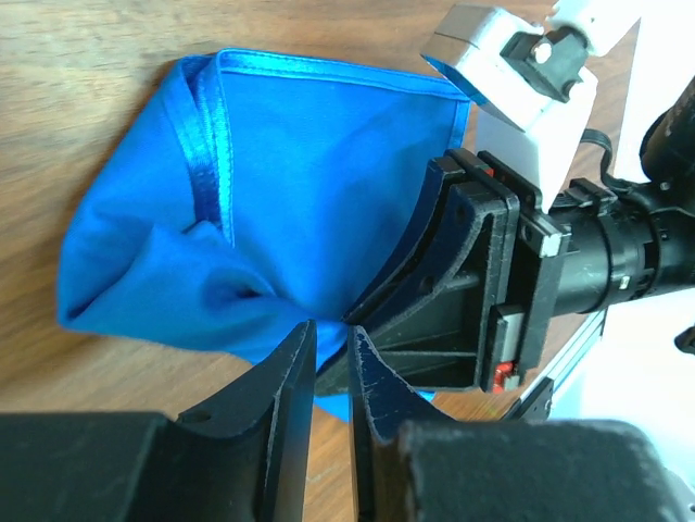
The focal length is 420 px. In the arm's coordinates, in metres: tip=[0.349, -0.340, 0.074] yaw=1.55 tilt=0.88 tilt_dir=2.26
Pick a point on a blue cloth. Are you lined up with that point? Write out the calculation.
Blue cloth: pixel (254, 198)
Going straight down, the gripper lands at: (262, 297)
Gap right in the image: about 0.005 m
Gap up in the image: about 0.040 m
Image right, in the arm's axes = (cos(yaw), sin(yaw)) = (cos(1.55), sin(1.55)) = (0.021, 1.000)
Image up, in the arm's axes = (-sin(yaw), cos(yaw)) = (-1.000, 0.021)
Move = gap right * image right + gap up * image up = 0.005 * (0.021, 1.000) + 0.040 * (-1.000, 0.021) = (-0.040, 0.006) m
Goal = tip + move = (0.349, -0.340) + (-0.040, 0.006) = (0.309, -0.334) m
Distance to move = sqrt((-0.040)^2 + 0.006^2) = 0.040 m
Lined up (within 0.02 m)? 0.040 >= 0.02, so no
